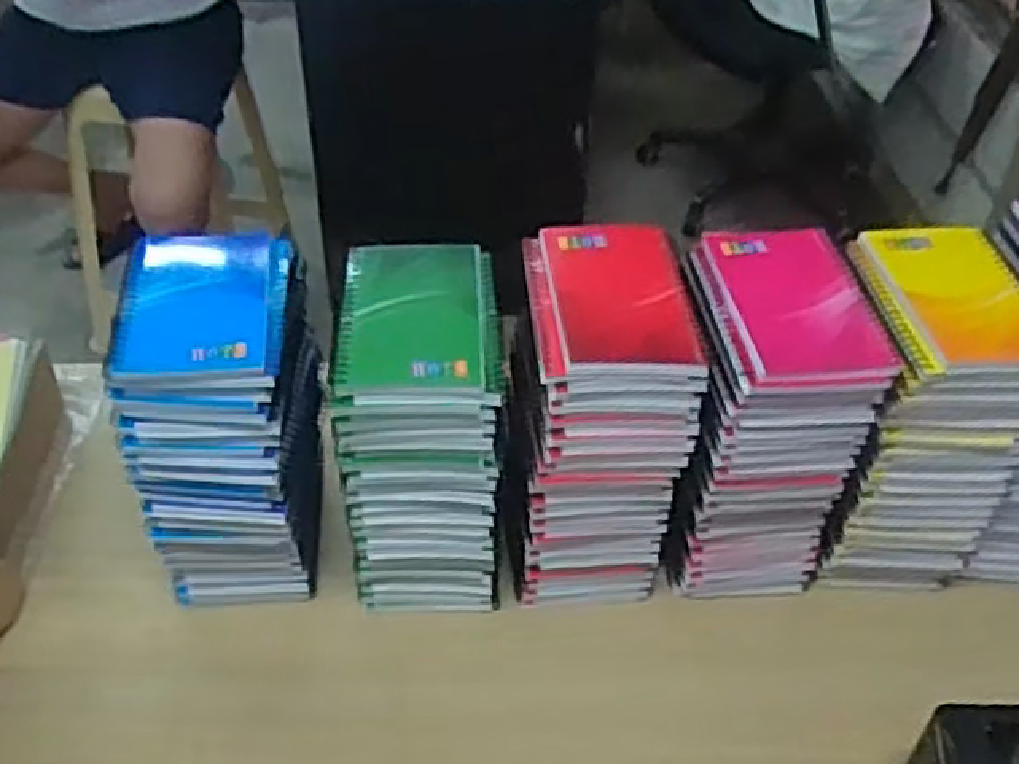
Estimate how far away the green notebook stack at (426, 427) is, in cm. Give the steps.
Opposite edges: (415, 245), (415, 610)
Real span ≈ 23.8 cm
Span in the image = 610 − 245 = 365 px
Focal length ≈ 1020 px
Distance = focal length × real span ÷ span in the image = 1020 × 23.8 ÷ 365 = 66.5 cm
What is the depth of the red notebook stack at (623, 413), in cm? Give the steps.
Opposite edges: (606, 223), (611, 601)
Real span ≈ 24.8 cm
Span in the image = √((611 − 606)² + (601 − 223)²) = 378 px
Distance = focal length × real span ÷ span in the image = 1020 × 24.8 ÷ 378 = 66.9 cm
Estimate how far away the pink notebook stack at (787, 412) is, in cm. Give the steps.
Opposite edges: (799, 230), (780, 593)
Real span ≈ 24.7 cm
Span in the image = √((799 − 780)² + (593 − 230)²) = 363 px
Distance = focal length × real span ÷ span in the image = 1020 × 24.7 ÷ 363 = 69.4 cm
